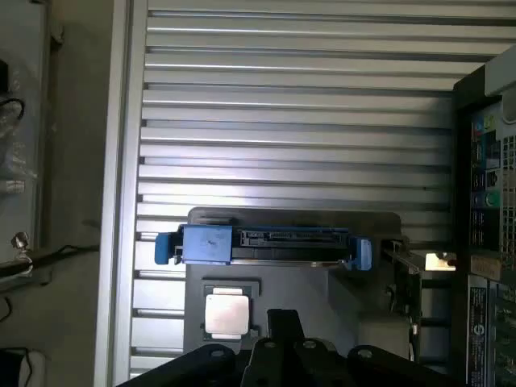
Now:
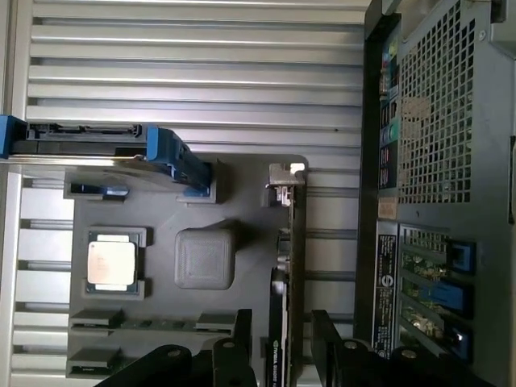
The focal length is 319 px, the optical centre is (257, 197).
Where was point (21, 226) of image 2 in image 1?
[134, 277]
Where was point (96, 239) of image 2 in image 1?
[212, 292]
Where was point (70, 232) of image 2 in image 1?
[182, 283]
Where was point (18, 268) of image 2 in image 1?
[132, 316]
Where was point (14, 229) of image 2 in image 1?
[128, 280]
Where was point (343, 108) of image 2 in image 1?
[431, 168]
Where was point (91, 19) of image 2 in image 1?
[197, 84]
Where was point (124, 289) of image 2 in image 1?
[239, 337]
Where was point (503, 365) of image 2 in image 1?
out of view
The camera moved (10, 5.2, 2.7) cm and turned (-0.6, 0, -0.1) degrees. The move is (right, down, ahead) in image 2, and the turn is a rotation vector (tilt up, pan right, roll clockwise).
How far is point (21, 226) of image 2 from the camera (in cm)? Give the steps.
Same point in image 1: (134, 277)
Lens distortion: small
With the camera's turn undone = (134, 277) rotated by (0.6, 0, 0.1) degrees = (134, 273)
Disparity in x = 134 - 21 = 113 px
Pixels from centre = 134 - 257 = -123 px
Depth = (focal length × move right - pixels from centre × move ahead) / disparity = (319 × 10 - (-123) × 2.7) / 113 = (3190 - (-332.1)) / 113 = 3522.1 / 113 = 31.2 cm
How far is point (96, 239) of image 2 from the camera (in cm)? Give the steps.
Same point in image 1: (212, 292)
Lens distortion: small
With the camera's turn undone = (212, 292) rotated by (0.6, 0, 0.1) degrees = (212, 288)
Disparity in x = 212 - 96 = 116 px
Pixels from centre = 212 - 257 = -45 px
Depth = (focal length × move right - pixels from centre × move ahead) / disparity = (319 × 10 - (-45) × 2.7) / 116 = (3190 - (-121.5)) / 116 = 3311.5 / 116 = 28.5 cm
